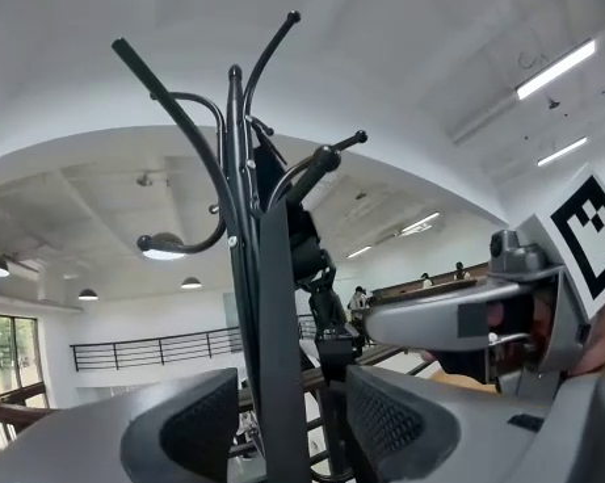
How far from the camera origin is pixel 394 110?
6.502ft

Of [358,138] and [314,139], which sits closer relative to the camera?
[358,138]

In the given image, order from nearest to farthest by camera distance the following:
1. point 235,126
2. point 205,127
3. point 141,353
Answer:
1. point 235,126
2. point 205,127
3. point 141,353

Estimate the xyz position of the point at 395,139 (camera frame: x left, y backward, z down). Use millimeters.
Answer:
(-828, -1639, -933)

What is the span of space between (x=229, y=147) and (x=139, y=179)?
2.64 meters

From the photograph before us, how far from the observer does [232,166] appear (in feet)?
0.76

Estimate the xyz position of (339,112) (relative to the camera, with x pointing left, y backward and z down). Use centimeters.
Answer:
(-27.7, -139.7, -98.8)

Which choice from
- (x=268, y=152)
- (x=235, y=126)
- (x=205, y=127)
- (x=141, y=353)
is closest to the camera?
(x=235, y=126)

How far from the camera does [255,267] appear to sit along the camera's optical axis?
18.3cm

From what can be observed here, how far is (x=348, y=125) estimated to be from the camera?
1.36 meters

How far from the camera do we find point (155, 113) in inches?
29.82

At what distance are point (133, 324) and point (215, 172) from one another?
6610mm

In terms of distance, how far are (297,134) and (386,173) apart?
2.578 ft

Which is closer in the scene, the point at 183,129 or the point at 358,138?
the point at 183,129

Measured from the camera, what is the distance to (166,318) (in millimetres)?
4784

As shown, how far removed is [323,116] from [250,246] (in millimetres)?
1406

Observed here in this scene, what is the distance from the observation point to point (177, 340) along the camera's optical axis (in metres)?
4.71

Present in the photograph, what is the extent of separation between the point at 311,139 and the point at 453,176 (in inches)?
80.87

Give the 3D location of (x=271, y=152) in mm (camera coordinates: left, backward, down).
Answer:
(51, -321, -149)

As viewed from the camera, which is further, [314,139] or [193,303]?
[193,303]

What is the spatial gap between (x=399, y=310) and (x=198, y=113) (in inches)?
45.95

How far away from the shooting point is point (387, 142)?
1540mm

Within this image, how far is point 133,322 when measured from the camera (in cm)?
425.4
